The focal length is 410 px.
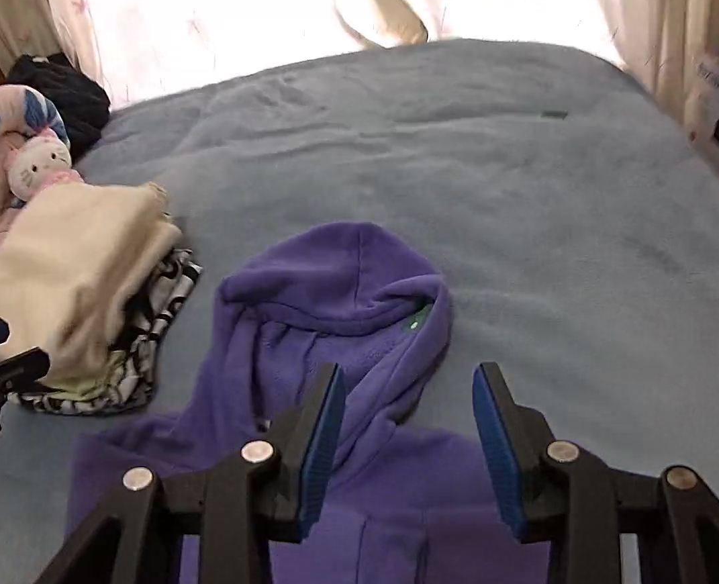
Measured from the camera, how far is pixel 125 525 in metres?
0.056

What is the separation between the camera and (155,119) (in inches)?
35.90

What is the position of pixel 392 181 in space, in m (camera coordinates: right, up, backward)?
(0.043, 0.149, -0.542)

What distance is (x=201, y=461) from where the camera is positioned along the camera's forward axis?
1.148ft

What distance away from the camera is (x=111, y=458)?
36.4 cm

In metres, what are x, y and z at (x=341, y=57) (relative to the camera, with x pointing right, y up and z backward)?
(-0.059, 0.579, -0.905)

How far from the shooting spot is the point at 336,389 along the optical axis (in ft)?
0.344

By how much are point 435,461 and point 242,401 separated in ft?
0.571

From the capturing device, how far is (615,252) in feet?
1.304

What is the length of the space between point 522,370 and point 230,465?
330mm

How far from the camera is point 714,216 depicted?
1.256ft

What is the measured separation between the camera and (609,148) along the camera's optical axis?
0.499m

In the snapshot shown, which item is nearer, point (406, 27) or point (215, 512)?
point (215, 512)

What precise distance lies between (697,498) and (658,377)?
0.333 meters

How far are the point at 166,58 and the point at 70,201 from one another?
2.326 feet

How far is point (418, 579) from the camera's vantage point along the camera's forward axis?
9.96 inches

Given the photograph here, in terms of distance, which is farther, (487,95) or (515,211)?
(487,95)

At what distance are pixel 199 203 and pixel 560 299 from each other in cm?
52.8

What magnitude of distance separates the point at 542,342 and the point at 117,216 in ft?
1.604

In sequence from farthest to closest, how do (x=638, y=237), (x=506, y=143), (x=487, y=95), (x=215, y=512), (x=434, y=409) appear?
(x=487, y=95)
(x=506, y=143)
(x=638, y=237)
(x=434, y=409)
(x=215, y=512)

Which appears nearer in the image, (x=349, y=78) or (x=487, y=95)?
(x=487, y=95)

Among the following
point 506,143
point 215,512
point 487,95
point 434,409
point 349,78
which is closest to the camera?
point 215,512

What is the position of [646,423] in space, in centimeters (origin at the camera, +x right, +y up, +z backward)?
(24.6, -12.1, -28.4)
